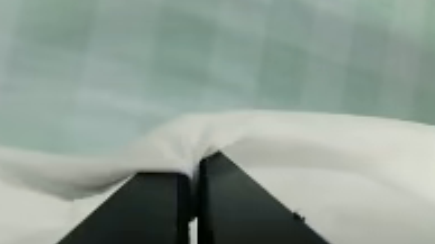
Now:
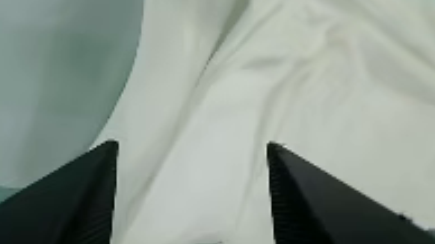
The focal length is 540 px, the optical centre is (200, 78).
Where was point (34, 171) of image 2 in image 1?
out of view
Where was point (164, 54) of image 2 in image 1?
out of view
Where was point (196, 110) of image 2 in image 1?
out of view
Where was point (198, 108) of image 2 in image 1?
out of view
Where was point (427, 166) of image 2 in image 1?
out of view
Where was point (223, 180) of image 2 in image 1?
out of view
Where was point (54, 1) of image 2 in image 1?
out of view
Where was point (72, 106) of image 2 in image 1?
out of view
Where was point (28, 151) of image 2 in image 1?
out of view
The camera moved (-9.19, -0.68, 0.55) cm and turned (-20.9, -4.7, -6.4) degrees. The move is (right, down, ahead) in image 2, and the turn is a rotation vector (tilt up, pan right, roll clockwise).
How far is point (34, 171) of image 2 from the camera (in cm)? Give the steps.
Same point in image 1: out of view, so can't triangulate
Depth by eye ≈ 26.4 cm
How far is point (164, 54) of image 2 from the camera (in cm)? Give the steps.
Same point in image 1: out of view, so can't triangulate
Depth by eye ≈ 27.3 cm
